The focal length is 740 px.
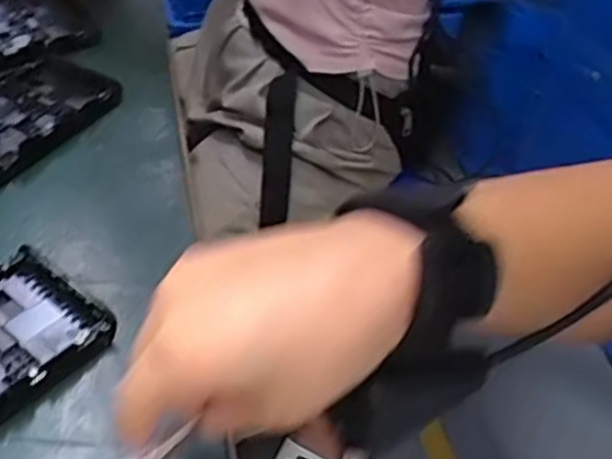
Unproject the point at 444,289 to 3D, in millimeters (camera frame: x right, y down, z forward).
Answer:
(48, 21, 261)

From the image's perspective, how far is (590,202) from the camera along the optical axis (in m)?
0.35

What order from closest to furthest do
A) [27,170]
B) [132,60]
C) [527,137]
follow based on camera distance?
1. [27,170]
2. [132,60]
3. [527,137]

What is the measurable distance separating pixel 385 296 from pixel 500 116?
54.41 inches

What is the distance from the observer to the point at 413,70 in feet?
2.81

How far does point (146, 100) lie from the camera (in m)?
0.52

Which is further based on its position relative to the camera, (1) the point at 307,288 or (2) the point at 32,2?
(2) the point at 32,2

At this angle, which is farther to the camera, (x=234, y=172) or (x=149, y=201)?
(x=234, y=172)

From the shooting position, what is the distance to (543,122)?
156.5cm

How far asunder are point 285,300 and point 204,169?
635 mm

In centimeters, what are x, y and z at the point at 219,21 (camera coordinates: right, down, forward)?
(-10.6, -25.5, 89.4)

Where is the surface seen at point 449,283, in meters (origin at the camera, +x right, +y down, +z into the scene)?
(0.049, 0.019, 0.261)

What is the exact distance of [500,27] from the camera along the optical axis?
144.5cm

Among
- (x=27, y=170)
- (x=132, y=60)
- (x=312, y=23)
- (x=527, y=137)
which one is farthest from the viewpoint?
(x=527, y=137)

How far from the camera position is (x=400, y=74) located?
2.700 feet

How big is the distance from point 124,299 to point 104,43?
0.27 m

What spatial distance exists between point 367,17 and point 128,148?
0.37 metres

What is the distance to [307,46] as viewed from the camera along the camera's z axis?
2.581ft

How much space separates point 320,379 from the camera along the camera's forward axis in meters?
0.25

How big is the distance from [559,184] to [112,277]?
229mm

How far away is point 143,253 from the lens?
41.3cm

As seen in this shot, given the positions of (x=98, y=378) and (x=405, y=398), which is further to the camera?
(x=98, y=378)

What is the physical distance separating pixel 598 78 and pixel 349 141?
0.84m
